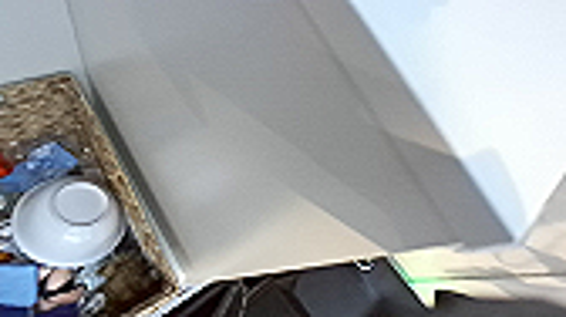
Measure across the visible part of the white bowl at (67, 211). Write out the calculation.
True span ≈ 15.6 cm
Endpoints: (67, 180), (67, 264)
Span in pixels = 264 - 180 = 84 px
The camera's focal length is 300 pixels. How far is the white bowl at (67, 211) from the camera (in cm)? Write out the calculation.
Distance = focal length * true span / span in pixels = 300 * 15.6 / 84 = 55.7 cm
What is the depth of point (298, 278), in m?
0.620
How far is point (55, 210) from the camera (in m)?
0.549
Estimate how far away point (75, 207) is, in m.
0.564
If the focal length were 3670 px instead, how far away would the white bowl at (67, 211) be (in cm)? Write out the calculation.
Distance = focal length * true span / span in pixels = 3670 * 15.6 / 84 = 681.6 cm
